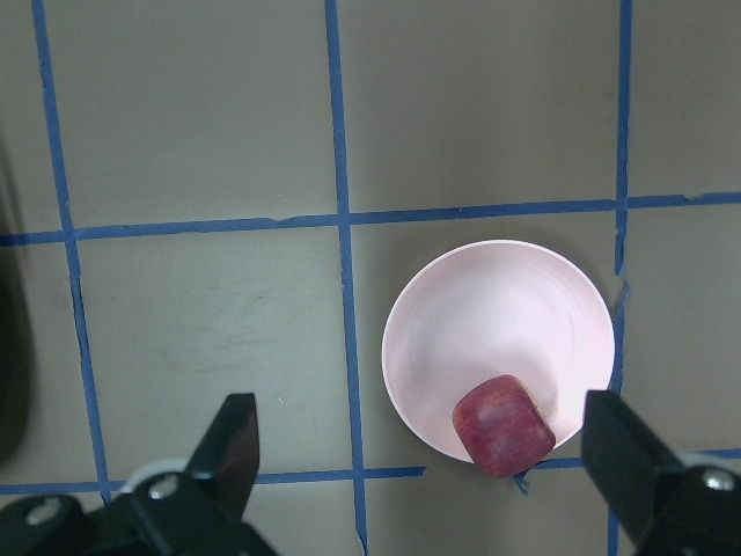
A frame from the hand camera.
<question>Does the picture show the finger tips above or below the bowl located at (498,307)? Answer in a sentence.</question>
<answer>The finger tips appear below the bowl located at (498,307) in the picture.</answer>
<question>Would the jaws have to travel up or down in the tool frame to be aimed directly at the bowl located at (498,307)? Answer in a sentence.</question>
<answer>In the gripper frame, the vertical direction toward the bowl located at (498,307) is down.</answer>
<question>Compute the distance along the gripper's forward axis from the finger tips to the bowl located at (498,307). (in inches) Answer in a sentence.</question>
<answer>Along the tool axis, the bowl located at (498,307) sits beyond the tool tip by 12.4 inches.</answer>
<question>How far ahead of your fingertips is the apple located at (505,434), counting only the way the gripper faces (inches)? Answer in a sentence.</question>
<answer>The remaining forward travel before the fingers are even with the apple located at (505,434) is 9.6 inches.</answer>
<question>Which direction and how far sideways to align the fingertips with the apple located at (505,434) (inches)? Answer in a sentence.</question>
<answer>The left-right offset of the apple located at (505,434) with respect to the end effector is 3.2 inches to the right.</answer>
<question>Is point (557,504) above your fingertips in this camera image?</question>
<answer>No.</answer>
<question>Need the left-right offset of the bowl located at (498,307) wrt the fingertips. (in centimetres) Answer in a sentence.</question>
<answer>Laterally, the bowl located at (498,307) lies away from the gripper tips by 8.5 centimetres to the right.</answer>
